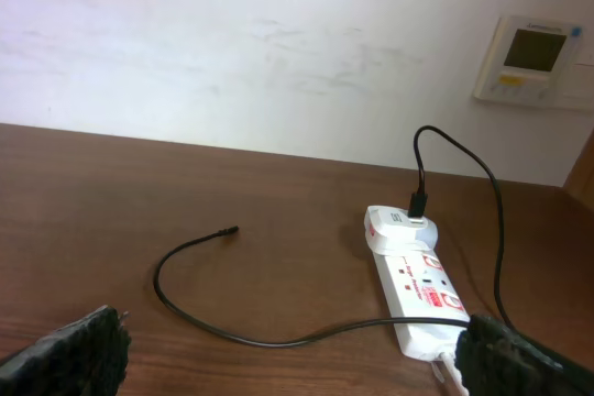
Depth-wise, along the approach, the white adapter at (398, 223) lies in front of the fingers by 0.25 m.
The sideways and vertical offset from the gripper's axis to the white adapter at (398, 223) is 0.10 m to the right and 0.11 m down.
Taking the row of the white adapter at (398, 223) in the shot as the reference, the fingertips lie below it.
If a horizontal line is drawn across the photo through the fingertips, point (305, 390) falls below it.
